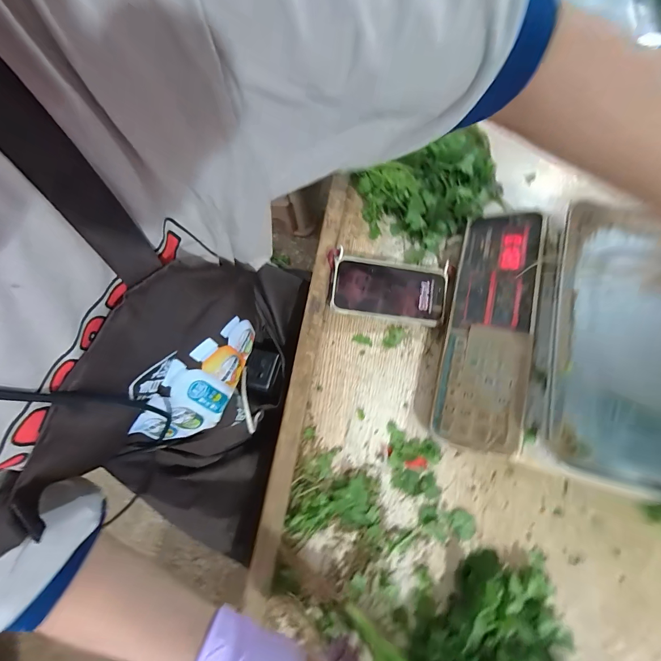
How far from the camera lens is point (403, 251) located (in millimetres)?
533

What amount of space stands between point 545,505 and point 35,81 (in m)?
0.590

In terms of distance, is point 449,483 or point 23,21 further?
point 449,483

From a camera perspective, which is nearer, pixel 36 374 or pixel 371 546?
pixel 36 374

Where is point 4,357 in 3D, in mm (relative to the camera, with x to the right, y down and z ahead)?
(-170, 14, 174)

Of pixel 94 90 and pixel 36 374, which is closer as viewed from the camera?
pixel 94 90

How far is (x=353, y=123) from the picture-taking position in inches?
8.93

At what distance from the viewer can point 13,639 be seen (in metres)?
0.911

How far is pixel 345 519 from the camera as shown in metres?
0.428

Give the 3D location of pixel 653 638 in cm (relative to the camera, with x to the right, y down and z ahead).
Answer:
(39.0, 37.1, 40.3)

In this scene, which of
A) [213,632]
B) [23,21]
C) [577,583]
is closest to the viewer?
[23,21]

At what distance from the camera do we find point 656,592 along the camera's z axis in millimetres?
421

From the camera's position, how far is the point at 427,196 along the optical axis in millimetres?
520

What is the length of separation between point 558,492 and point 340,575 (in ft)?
0.980

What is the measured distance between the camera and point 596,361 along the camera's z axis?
388mm

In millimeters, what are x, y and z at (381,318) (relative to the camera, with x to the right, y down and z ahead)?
(74, -17, 488)

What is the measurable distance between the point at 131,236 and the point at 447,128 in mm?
219

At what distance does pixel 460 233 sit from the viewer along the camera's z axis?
53.8 centimetres

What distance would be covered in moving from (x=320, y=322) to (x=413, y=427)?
0.195m

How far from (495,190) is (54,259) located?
596 mm

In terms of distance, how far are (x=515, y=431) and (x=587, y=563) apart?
0.733ft

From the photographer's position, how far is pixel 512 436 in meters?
0.378

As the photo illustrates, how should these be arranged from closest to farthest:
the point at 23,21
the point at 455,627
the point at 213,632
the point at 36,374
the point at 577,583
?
the point at 23,21 → the point at 36,374 → the point at 213,632 → the point at 455,627 → the point at 577,583
